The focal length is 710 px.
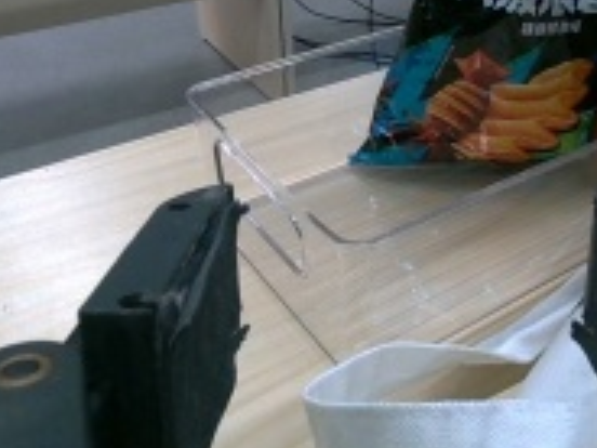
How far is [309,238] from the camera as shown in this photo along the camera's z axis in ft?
0.883

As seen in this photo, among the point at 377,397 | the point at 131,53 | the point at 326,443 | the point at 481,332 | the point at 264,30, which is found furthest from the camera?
the point at 131,53

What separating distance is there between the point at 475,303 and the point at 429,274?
0.045 m

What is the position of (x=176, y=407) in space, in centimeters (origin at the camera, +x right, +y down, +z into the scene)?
(-1.2, 1.9, 7.6)

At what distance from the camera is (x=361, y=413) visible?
0.173 metres

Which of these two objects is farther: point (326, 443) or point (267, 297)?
point (267, 297)

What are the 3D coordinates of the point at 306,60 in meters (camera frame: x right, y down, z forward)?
(0.005, -0.089, 0.380)

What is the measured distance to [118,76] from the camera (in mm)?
2011

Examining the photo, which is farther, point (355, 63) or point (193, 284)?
point (355, 63)

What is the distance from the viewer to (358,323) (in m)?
0.287

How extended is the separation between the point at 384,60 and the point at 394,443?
27.2cm

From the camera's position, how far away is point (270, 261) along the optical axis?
36.0 centimetres

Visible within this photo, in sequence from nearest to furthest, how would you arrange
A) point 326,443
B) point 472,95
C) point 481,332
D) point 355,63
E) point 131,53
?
point 326,443 → point 481,332 → point 472,95 → point 355,63 → point 131,53

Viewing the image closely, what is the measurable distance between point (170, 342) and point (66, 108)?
191.3 centimetres

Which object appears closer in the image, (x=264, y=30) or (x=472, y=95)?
(x=472, y=95)

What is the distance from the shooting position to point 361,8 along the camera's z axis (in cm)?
208.4

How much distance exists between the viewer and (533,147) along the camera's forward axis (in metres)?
0.373

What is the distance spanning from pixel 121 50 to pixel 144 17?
0.872 ft

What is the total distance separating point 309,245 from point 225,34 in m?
1.835

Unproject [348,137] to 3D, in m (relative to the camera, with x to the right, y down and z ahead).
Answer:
(0.031, -0.053, 0.430)

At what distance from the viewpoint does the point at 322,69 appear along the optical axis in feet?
1.275

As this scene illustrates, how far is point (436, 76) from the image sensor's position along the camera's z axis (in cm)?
36.1

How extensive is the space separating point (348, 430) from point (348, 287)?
0.308ft
